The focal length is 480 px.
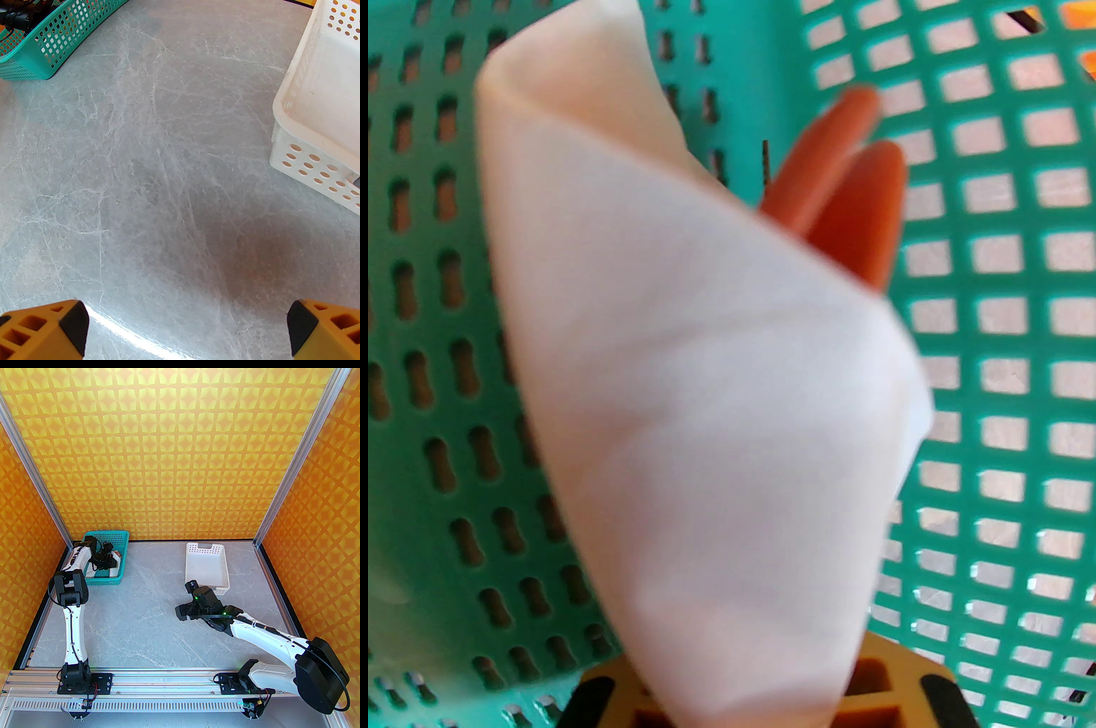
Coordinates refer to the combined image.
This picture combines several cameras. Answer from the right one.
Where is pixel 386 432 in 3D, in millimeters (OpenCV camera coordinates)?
(-63, 12, 68)

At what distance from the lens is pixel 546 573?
0.283 feet

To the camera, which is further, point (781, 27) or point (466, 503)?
point (781, 27)

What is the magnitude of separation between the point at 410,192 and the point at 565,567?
0.267ft

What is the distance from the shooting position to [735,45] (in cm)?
10.0

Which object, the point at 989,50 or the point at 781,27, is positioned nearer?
the point at 989,50

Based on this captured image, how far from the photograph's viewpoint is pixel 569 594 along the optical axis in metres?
0.089

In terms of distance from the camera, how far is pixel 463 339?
7.7cm

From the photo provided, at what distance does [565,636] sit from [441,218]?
90 millimetres

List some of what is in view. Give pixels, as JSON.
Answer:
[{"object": "paper napkin", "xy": [694, 398]}]

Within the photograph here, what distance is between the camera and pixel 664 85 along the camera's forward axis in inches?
3.69

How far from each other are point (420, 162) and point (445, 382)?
4.2 centimetres

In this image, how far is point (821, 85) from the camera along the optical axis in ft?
0.356

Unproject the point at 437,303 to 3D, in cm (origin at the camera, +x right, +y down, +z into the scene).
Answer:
(-5.3, -1.1, 7.2)

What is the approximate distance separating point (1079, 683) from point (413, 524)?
158 millimetres

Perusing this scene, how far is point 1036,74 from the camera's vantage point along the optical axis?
0.185 metres

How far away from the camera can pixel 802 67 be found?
4.20 inches

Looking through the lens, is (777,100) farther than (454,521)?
Yes
